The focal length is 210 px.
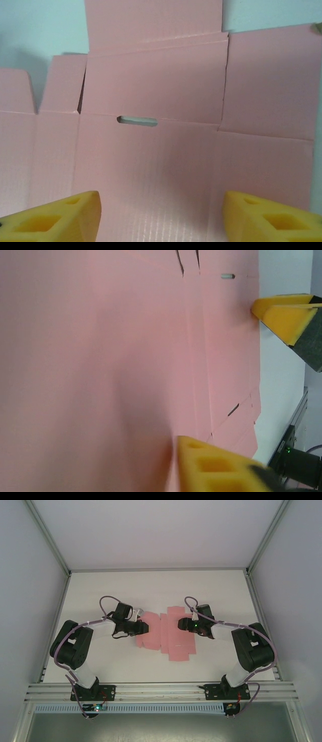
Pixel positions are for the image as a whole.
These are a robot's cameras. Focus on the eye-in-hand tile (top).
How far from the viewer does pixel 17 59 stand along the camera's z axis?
0.698ft

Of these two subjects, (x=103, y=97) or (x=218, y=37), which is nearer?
(x=218, y=37)

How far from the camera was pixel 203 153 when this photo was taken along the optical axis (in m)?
0.096

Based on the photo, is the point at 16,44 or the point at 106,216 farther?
the point at 16,44

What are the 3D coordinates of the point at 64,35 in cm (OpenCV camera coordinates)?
(-8.0, -7.1, 17.1)

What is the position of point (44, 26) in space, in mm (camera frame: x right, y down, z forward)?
(-108, -88, 189)

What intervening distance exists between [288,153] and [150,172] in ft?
0.213

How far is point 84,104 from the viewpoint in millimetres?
150

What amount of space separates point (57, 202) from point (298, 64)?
110 mm

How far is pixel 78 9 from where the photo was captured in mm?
163

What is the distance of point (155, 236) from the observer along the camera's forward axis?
0.346ft

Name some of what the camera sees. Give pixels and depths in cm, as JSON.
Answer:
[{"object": "white table", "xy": [36, 21], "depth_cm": 19.8}, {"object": "pink paper box", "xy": [151, 163], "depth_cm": 11.0}]

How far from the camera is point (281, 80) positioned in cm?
8.5

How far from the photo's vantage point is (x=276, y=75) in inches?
3.39

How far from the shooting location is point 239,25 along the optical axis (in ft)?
0.315

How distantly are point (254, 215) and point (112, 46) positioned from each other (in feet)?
0.415

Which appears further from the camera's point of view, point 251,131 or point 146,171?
point 146,171

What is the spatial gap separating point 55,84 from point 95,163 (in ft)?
0.275
